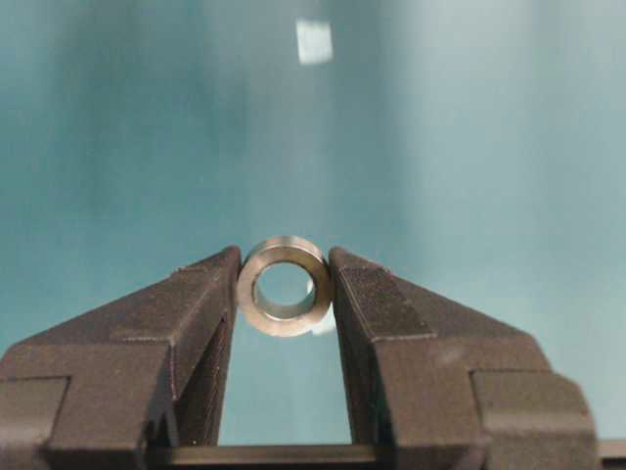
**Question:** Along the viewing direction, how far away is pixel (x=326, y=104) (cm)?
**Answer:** Pixel (x=326, y=104) sits about 21.2 centimeters away.

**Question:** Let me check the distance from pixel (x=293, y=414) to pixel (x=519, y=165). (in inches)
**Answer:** Just about 4.4 inches.

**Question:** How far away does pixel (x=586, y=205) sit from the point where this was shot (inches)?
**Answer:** Roughly 8.2 inches.

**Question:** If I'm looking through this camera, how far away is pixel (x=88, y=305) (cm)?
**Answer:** Pixel (x=88, y=305) sits about 20.8 centimeters away.

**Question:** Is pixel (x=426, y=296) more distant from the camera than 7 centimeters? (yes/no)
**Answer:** yes

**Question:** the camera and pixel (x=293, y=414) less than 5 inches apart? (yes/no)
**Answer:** no

